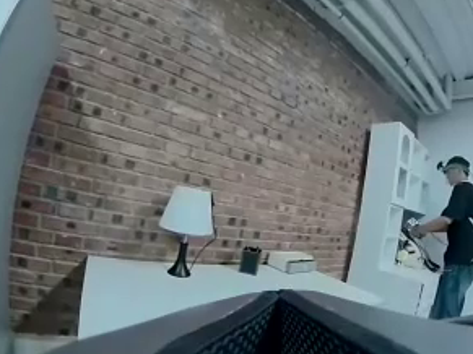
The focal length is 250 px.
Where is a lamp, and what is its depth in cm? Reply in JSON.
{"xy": [187, 216], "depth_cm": 89.1}
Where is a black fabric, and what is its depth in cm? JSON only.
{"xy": [465, 202], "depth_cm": 150.7}
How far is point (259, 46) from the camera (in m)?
1.32
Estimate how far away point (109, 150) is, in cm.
89.1
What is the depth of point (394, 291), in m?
1.58
